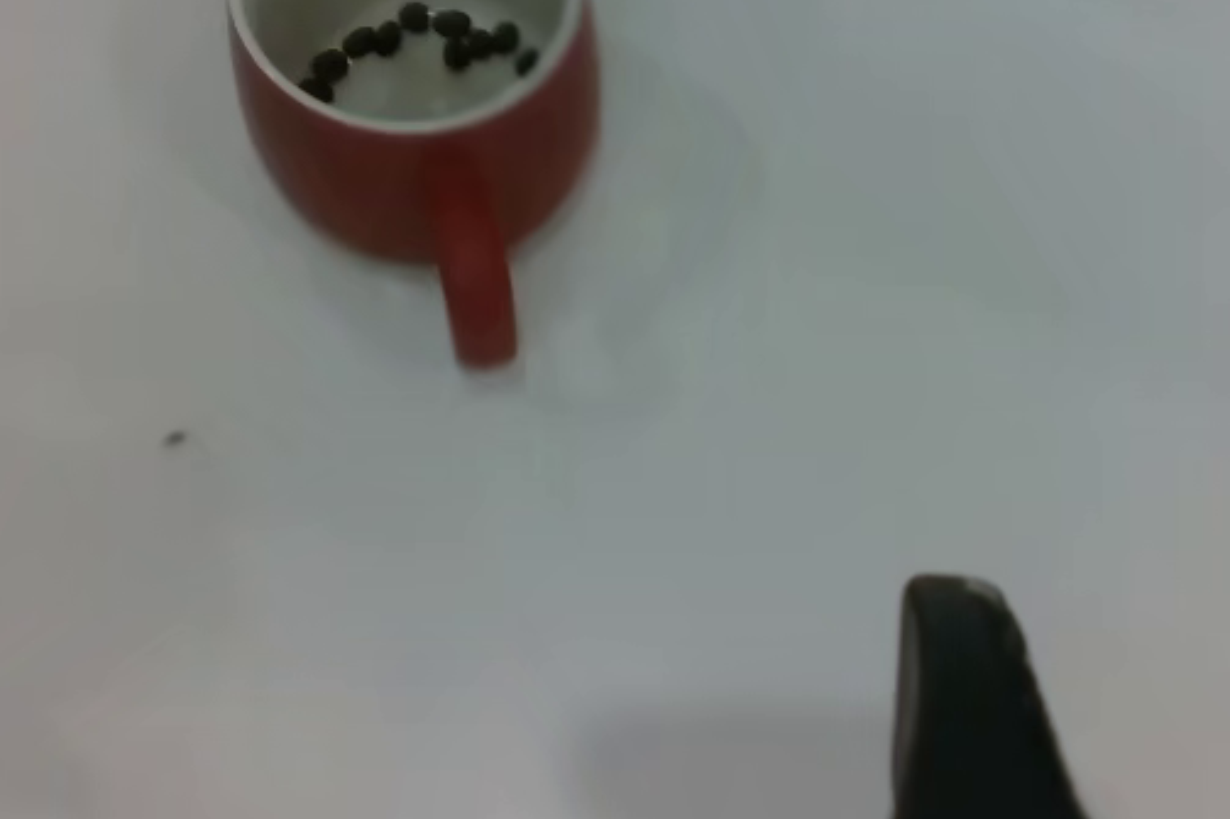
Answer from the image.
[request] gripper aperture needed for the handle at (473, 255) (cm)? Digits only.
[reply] 1.6
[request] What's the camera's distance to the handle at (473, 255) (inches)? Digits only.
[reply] 14.0
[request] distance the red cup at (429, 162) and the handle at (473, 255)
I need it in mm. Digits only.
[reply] 27
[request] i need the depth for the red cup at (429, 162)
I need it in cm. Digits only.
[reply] 34.0
